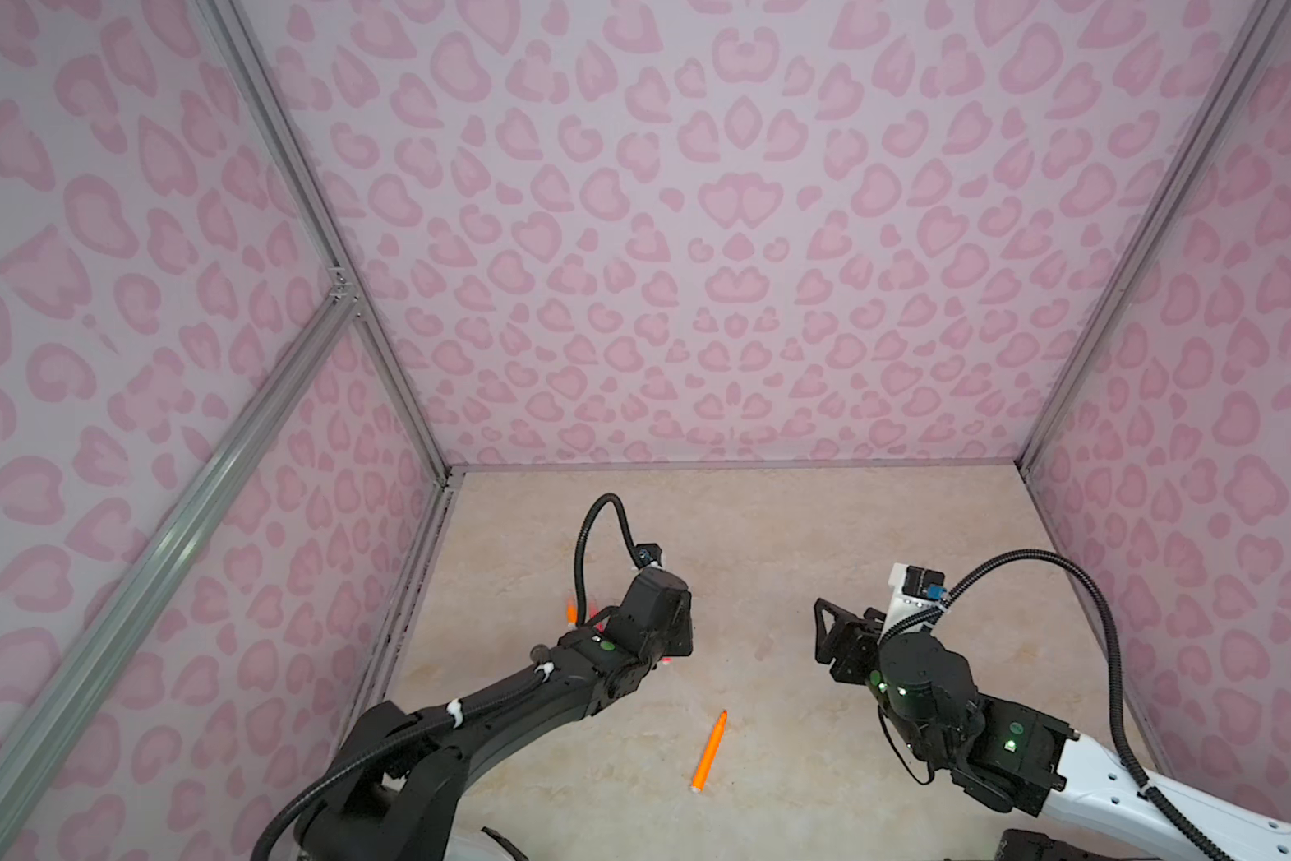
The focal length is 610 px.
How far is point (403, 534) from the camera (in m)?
1.154
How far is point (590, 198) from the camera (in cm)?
88.7
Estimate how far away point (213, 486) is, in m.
0.671
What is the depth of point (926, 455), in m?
1.262
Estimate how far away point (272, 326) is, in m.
0.807
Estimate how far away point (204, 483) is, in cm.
67.1
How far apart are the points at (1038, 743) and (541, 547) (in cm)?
83.9
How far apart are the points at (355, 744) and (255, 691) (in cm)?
45.4
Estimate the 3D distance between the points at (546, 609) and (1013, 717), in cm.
72.4
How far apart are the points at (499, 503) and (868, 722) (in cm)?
77.1
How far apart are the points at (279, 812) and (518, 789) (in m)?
0.492
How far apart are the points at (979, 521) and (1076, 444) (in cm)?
21.8
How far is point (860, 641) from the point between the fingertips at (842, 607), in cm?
11.0
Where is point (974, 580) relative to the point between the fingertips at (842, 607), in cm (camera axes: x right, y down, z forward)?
9.8, -4.6, -13.6
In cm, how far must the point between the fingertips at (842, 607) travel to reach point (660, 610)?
22.3
